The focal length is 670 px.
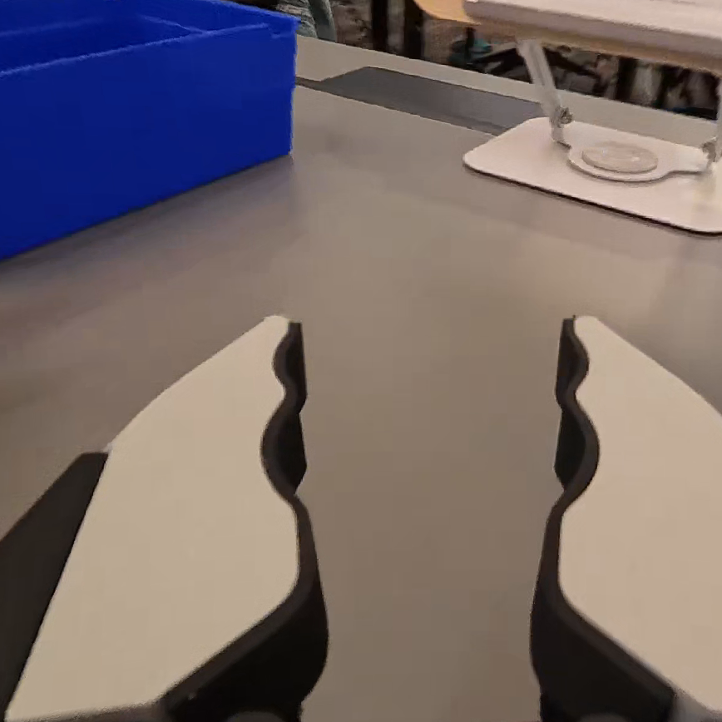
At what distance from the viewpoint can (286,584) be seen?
7.4cm

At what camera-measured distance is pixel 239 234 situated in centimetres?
46.0

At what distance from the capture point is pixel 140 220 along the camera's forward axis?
479mm

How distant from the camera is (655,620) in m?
0.065

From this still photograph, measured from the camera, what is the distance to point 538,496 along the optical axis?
10.45 inches

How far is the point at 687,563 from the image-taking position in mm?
71

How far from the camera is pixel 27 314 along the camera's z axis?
386 millimetres

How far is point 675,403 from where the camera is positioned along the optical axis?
96 millimetres

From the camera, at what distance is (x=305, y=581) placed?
73mm
